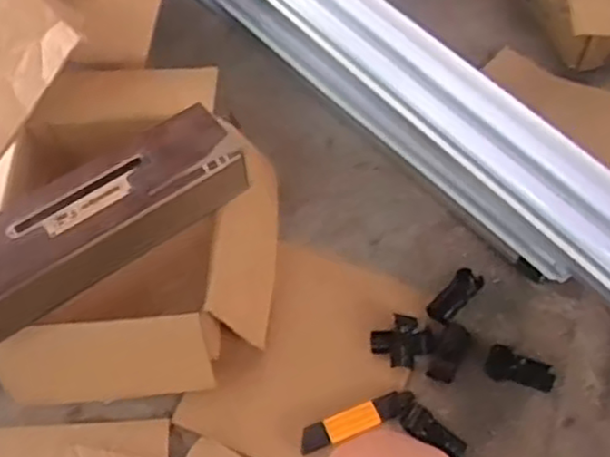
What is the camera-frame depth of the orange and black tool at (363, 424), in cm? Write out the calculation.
Edges: (301, 444), (413, 395)
Actual size across the view ≈ 15.0 cm
Apparent size = √((413 - 301)² + (444 - 395)²) = 122 px
Focal length ≈ 710 px
Depth = focal length × actual size / apparent size = 710 × 15.0 / 122 = 87.3 cm
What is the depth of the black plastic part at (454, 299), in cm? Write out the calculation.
Edges: (474, 273), (434, 320)
Actual size across the view ≈ 8.3 cm
Apparent size = √((474 - 434)² + (320 - 273)²) = 62 px
Depth = focal length × actual size / apparent size = 710 × 8.3 / 62 = 95.0 cm
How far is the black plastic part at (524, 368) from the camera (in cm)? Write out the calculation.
Edges: (485, 358), (555, 380)
Actual size across the view ≈ 9.2 cm
Apparent size = √((555 - 485)² + (380 - 358)²) = 73 px
Depth = focal length × actual size / apparent size = 710 × 9.2 / 73 = 89.5 cm
